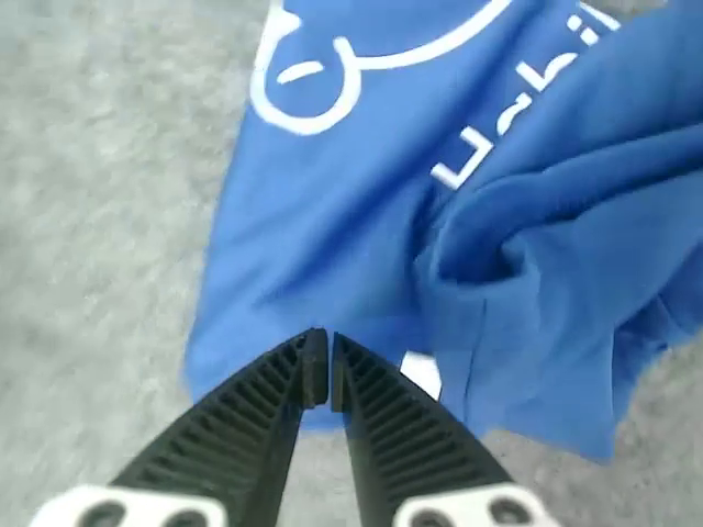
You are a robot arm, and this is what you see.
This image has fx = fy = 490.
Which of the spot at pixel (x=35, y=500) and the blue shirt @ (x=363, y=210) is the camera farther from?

the spot at pixel (x=35, y=500)

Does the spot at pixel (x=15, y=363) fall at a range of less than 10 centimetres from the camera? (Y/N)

N

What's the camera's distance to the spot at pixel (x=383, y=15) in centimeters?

roughly 14.5 centimetres

